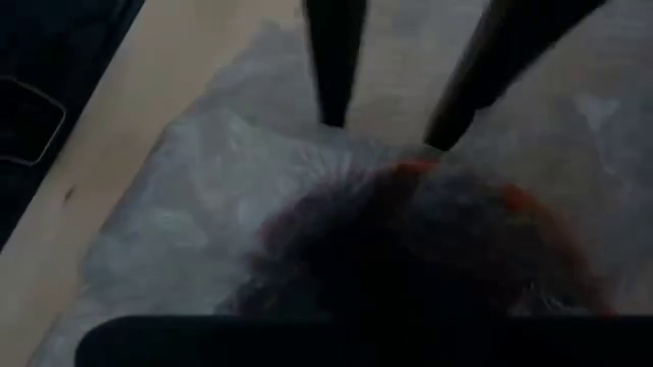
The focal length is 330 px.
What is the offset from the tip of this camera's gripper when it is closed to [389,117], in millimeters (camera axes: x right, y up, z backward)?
(24, 56, -76)

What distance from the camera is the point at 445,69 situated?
0.186m

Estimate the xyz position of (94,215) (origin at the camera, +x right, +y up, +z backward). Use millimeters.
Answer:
(-135, -18, -189)

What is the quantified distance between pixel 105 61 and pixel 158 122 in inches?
2.35

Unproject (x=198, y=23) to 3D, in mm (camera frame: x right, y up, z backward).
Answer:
(-82, 103, -209)

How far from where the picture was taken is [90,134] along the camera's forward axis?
200 millimetres

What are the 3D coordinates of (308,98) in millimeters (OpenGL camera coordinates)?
(-11, 51, -194)

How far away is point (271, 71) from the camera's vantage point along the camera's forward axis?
0.650 ft

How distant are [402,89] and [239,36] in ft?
0.347

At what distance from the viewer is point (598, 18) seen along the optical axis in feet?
0.595

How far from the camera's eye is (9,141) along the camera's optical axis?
7.91 inches

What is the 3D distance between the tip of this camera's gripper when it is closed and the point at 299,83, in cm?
12.1

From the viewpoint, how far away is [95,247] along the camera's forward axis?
0.182 meters

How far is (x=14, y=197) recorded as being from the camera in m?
0.195

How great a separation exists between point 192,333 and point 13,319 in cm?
22.7

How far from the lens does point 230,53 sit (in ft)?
0.663

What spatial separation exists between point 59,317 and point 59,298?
0.010 meters

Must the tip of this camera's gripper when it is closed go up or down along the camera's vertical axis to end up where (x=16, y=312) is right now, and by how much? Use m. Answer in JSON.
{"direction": "down", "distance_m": 0.052}

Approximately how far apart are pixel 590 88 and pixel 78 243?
301 millimetres

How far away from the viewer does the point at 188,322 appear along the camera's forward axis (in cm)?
3.3

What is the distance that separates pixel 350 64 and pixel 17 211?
21.8cm

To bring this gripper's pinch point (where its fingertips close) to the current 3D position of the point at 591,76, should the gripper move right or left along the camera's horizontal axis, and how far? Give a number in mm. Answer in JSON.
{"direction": "right", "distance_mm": 135}
